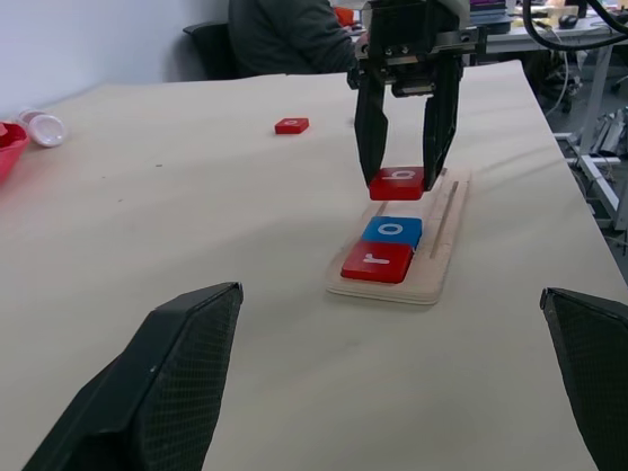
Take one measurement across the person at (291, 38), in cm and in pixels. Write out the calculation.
True size ≈ 26.1 cm
Edges: (230, 38), (351, 38)
Size in pixels = 351 − 230 = 121 px
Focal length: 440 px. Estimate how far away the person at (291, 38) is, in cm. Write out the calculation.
Depth = focal length × true size ÷ size in pixels = 440 × 26.1 ÷ 121 = 94.9 cm
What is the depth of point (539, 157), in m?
0.385
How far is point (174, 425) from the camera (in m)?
0.066
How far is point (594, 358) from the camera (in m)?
0.081
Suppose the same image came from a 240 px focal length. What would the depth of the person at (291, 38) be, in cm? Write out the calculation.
Depth = focal length × true size ÷ size in pixels = 240 × 26.1 ÷ 121 = 51.8 cm
